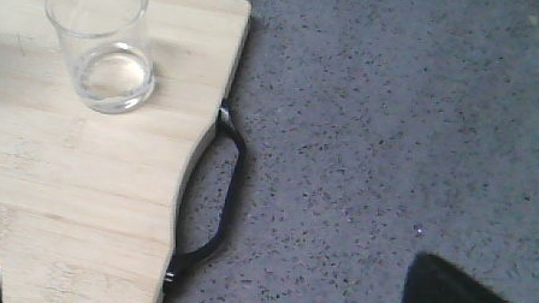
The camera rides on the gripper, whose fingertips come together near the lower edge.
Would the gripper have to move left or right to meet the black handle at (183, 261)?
Confirmed: left.
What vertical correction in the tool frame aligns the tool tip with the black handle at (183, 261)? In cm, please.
It's 7.7 cm down.
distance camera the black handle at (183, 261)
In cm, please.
Depth: 27.1 cm.
